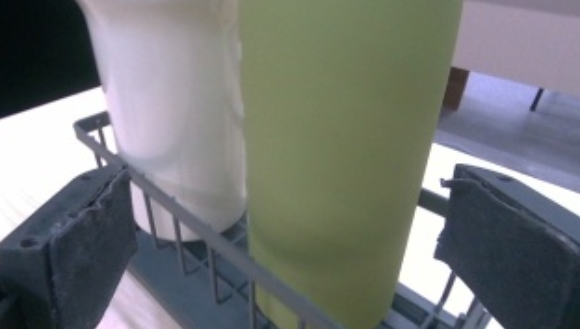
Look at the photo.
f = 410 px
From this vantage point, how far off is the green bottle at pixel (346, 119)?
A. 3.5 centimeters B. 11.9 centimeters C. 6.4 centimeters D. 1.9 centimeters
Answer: B.
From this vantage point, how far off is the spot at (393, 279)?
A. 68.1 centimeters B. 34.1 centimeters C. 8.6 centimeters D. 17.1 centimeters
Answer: D.
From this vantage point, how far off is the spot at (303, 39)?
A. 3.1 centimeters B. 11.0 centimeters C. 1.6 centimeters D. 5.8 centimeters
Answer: B.
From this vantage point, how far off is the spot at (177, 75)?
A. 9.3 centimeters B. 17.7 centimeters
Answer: B.
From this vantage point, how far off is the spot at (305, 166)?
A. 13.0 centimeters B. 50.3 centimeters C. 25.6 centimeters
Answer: A.
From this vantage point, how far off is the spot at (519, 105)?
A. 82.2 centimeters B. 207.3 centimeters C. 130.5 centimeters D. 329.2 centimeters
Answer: B.
